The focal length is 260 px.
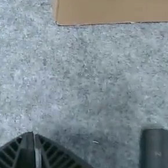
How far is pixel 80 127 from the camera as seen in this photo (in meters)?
0.182

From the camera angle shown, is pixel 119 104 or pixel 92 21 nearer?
pixel 119 104

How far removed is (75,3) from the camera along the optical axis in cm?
20.4

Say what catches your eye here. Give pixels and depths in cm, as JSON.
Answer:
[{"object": "loose sleeve", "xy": [154, 156], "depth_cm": 16.6}]

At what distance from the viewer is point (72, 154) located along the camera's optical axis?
0.109 meters

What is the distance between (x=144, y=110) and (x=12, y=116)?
9.5cm

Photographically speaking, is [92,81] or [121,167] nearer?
[121,167]

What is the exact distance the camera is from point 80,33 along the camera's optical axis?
0.733ft

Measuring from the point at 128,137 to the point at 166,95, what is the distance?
47 mm

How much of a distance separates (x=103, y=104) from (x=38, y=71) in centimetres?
5.5

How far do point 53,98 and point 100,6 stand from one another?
83 mm

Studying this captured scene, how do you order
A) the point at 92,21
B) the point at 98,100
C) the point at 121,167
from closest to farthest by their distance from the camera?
the point at 121,167
the point at 98,100
the point at 92,21

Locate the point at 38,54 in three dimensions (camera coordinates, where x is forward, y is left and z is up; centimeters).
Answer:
(20.6, 3.6, 2.3)

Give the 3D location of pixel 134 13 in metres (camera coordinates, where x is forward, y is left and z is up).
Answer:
(0.228, -0.041, 0.058)

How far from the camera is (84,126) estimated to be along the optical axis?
183 millimetres

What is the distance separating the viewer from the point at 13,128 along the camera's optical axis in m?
0.173

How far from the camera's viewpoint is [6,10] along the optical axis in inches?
8.76

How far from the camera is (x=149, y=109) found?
199mm
